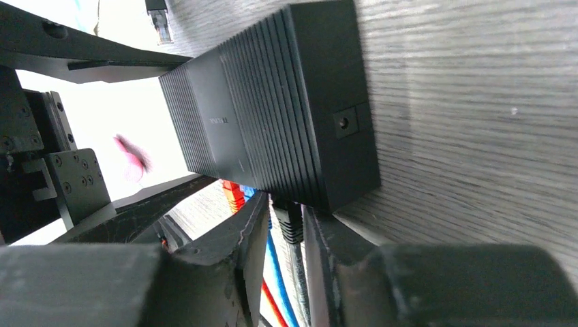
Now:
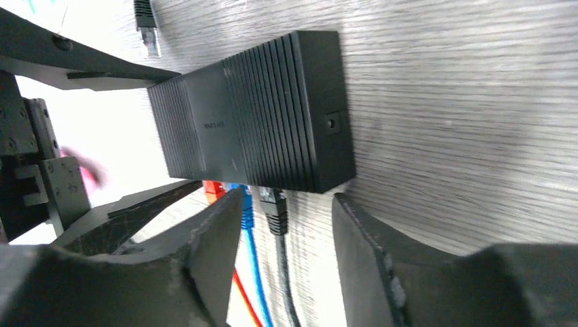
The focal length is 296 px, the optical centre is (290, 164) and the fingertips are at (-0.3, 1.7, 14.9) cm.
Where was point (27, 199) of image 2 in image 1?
[37, 194]
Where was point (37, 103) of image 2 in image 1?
[50, 97]
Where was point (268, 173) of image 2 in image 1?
[273, 179]
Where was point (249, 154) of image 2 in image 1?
[254, 155]
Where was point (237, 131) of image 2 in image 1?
[240, 129]
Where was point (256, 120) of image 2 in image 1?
[256, 117]
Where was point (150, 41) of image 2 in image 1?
[162, 25]
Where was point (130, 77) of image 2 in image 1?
[136, 64]
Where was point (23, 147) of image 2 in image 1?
[24, 145]
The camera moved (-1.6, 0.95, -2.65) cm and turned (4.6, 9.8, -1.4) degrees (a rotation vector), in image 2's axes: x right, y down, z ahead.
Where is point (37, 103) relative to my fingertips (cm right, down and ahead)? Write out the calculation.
In image 1: (50, 97)
Lens distortion: small
Without the rotation = (50, 97) rotated by (-4.6, -9.8, 1.4) degrees = (-41, 105)
Parallax in x = -41 − 37 = -78 px
Pixels from centre = -41 − 290 = -331 px
Depth = (focal length × move right − pixels from centre × move ahead) ÷ parallax = (296 × (-1.6) − (-331) × (-2.65)) ÷ (-78) = (-473.6 − 877.15) ÷ (-78) = -1350.75 ÷ (-78) = 17.3 cm
Right of the camera ≈ -15.0 cm
Down from the camera ≈ -3.6 cm
From the fingertips = (right, down, depth) − fingertips = (-15.0, -3.6, 17.3) − (-0.3, 1.7, 14.9) = (-14.7, -5.3, 2.4) cm
Between the fingers? no
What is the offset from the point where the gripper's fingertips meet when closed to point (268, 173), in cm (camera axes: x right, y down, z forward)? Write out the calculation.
In image 1: (273, 179)
Lens distortion: small
Without the rotation = (273, 179) rotated by (-4.6, -9.8, 1.4) degrees = (220, 203)
Parallax in x = 220 − 268 = -48 px
Pixels from centre = 220 − 290 = -70 px
Depth = (focal length × move right − pixels from centre × move ahead) ÷ parallax = (296 × (-1.6) − (-70) × (-2.65)) ÷ (-48) = (-473.6 − 185.5) ÷ (-48) = -659.1 ÷ (-48) = 13.7 cm
Right of the camera = (x − centre x) × depth ÷ focal length = (268 − 290) × 13.7 ÷ 296 = -1.0 cm
Down from the camera = (y − centre y) × depth ÷ focal length = (173 − 164) × 13.7 ÷ 296 = 0.4 cm
From the fingertips = (right, down, depth) − fingertips = (-1.0, 0.4, 13.7) − (-0.3, 1.7, 14.9) = (-0.7, -1.3, -1.2) cm
Between the fingers? maybe
